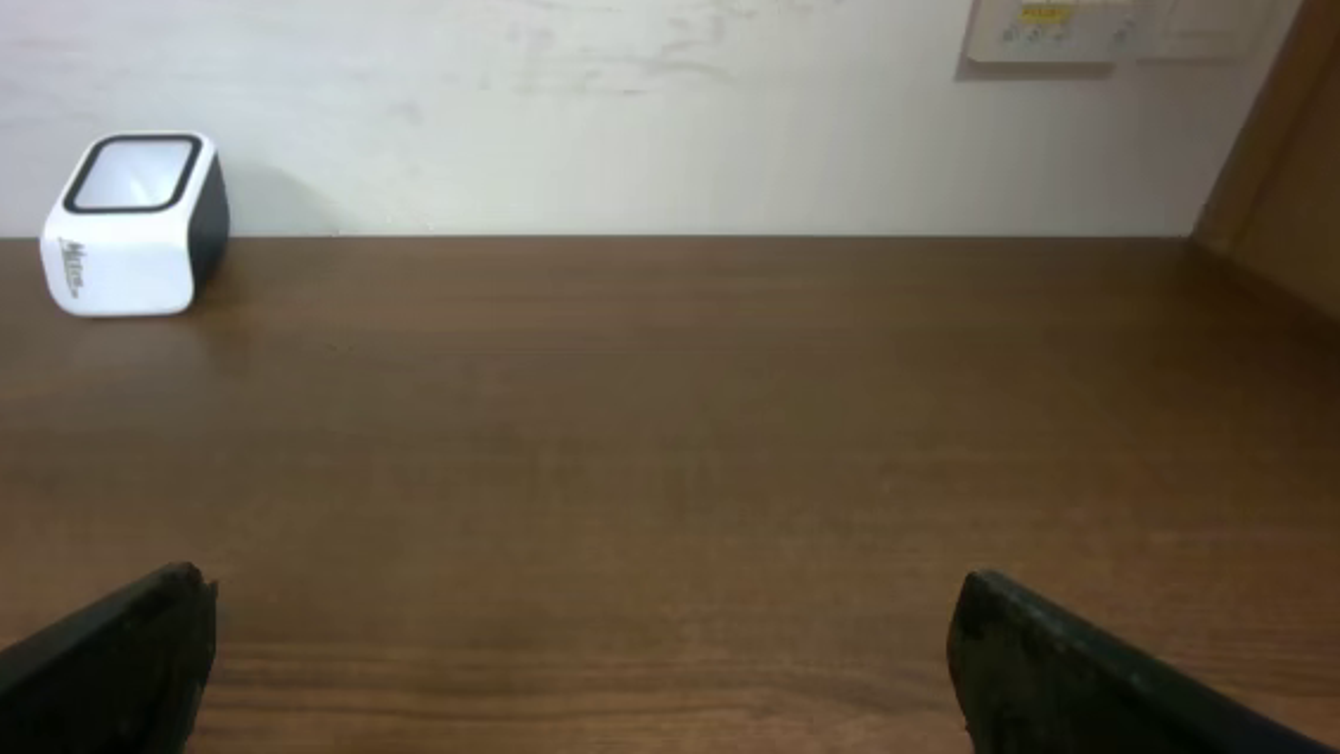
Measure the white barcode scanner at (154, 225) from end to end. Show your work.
Physical size ≈ 11.6 cm
Opposite edges: (46, 225), (228, 225)
Apparent size = 228 - 46 = 182 px
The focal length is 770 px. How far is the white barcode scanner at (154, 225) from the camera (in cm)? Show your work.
Distance = focal length × physical size / apparent size = 770 × 11.6 / 182 = 49.1 cm
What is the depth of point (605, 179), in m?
0.63
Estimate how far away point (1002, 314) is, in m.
0.54
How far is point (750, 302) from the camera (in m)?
0.54
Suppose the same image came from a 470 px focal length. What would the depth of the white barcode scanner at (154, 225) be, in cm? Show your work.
Distance = focal length × physical size / apparent size = 470 × 11.6 / 182 = 30.0 cm
